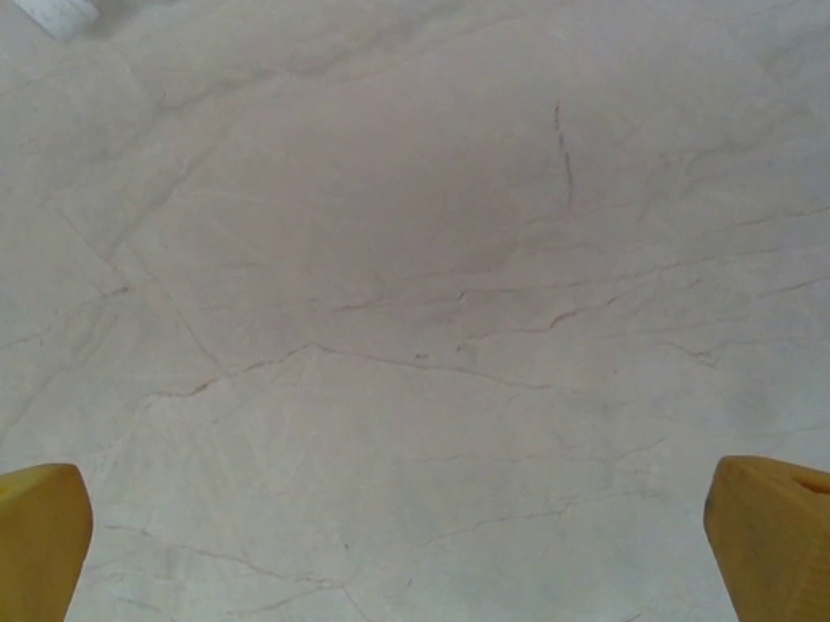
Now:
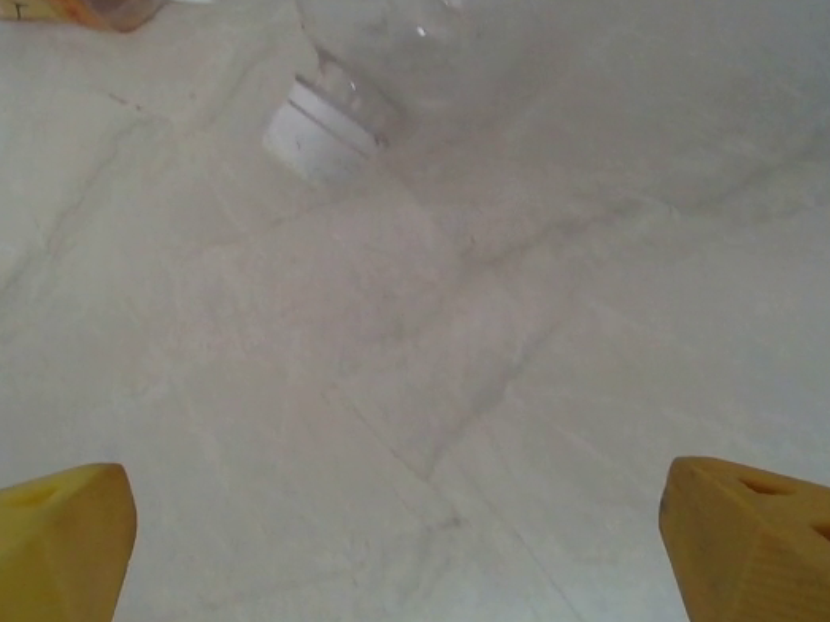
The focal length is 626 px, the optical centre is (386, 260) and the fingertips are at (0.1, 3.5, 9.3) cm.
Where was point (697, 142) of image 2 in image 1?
[312, 34]
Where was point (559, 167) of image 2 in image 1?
[226, 49]
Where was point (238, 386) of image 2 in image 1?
out of view
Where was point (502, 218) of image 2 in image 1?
[186, 80]
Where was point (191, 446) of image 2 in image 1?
out of view
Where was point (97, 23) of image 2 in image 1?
out of view
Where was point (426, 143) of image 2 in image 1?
[141, 32]
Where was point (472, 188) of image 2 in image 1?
[169, 61]
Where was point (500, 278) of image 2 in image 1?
[179, 120]
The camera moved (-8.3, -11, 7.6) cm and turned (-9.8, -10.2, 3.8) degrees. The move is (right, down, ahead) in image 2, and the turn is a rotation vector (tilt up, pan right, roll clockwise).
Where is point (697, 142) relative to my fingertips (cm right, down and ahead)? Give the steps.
Same point in image 1: (312, 34)
Lens distortion: small
Without the rotation = (312, 34) rotated by (9.8, 10.2, -3.8) degrees = (403, -92)
Shift in x = 403 - 697 = -294 px
Pixels from centre = 403 - 386 = 17 px
Depth = (focal length * move right - pixels from centre * move ahead) / shift = (626 * (-8.3) - 17 * 7.6) / (-294) = (-5195.8 - 129.2) / (-294) = -5325 / (-294) = 18.1 cm
Right of the camera = (x - centre x) * depth / focal length = (697 - 386) * 18.1 / 626 = 9.0 cm
Down from the camera = (y - centre y) * depth / focal length = (142 - 260) * 18.1 / 626 = -3.4 cm
Offset = (right, down, depth) - fingertips = (9.0, -3.4, 18.1) - (0.1, 3.5, 9.3) = (8.9, -6.9, 8.8) cm
Between the fingers? no
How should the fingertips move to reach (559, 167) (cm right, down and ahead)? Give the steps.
Same point in image 1: (226, 49)
Lens distortion: small
Without the rotation = (226, 49) rotated by (9.8, 10.2, -3.8) degrees = (316, -61)
Shift in x = 316 - 559 = -243 px
Pixels from centre = 316 - 386 = -70 px
Depth = (focal length * move right - pixels from centre * move ahead) / shift = (626 * (-8.3) - (-70) * 7.6) / (-243) = (-5195.8 - (-532)) / (-243) = -4663.8 / (-243) = 19.2 cm
Right of the camera = (x - centre x) * depth / focal length = (559 - 386) * 19.2 / 626 = 5.3 cm
Down from the camera = (y - centre y) * depth / focal length = (167 - 260) * 19.2 / 626 = -2.9 cm
Offset = (right, down, depth) - fingertips = (5.3, -2.9, 19.2) - (0.1, 3.5, 9.3) = (5.2, -6.4, 9.9) cm
Between the fingers? no
